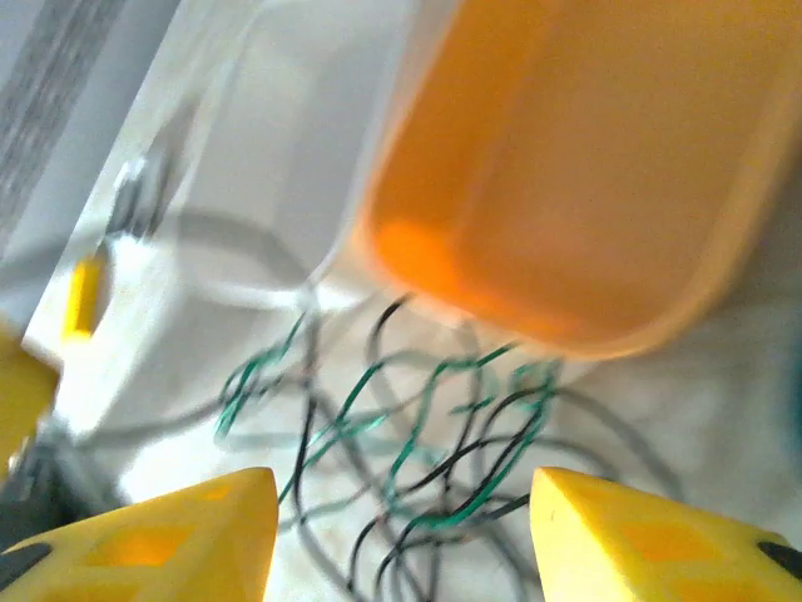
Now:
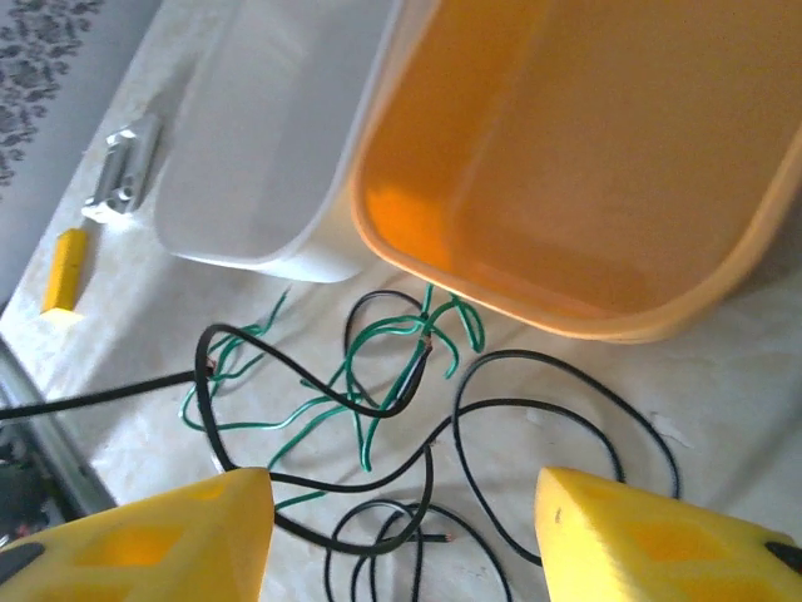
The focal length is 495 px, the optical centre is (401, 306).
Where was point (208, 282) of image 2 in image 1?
[225, 308]
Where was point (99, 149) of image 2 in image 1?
[109, 182]
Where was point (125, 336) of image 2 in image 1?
[146, 361]
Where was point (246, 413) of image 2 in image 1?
[268, 430]
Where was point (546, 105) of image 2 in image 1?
[539, 138]
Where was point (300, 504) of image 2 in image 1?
[324, 513]
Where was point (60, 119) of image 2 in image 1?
[70, 152]
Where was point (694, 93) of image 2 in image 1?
[672, 127]
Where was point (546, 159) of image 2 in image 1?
[541, 188]
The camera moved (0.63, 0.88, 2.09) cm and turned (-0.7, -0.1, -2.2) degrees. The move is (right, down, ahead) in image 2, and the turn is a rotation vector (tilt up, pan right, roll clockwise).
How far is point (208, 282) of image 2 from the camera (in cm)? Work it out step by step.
Same point in image 1: (225, 308)
Lens distortion: small
Corrected for the turn = (225, 308) rotated by (0.7, 0.1, 2.2) degrees = (226, 295)
Parallax in x = 226 - 208 = 18 px
Pixels from centre = 226 - 401 = -175 px
Depth = (focal length * move right - pixels from centre * move ahead) / parallax = (495 * 0.63 - (-175) * 2.09) / 18 = (311.85 - (-365.75)) / 18 = 677.6 / 18 = 37.6 cm
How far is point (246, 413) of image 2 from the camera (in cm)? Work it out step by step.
Same point in image 1: (268, 430)
Lens distortion: small
Corrected for the turn = (268, 430) rotated by (0.7, 0.1, 2.2) degrees = (265, 418)
Parallax in x = 265 - 246 = 19 px
Pixels from centre = 265 - 401 = -136 px
Depth = (focal length * move right - pixels from centre * move ahead) / parallax = (495 * 0.63 - (-136) * 2.09) / 19 = (311.85 - (-284.24)) / 19 = 596.09 / 19 = 31.4 cm
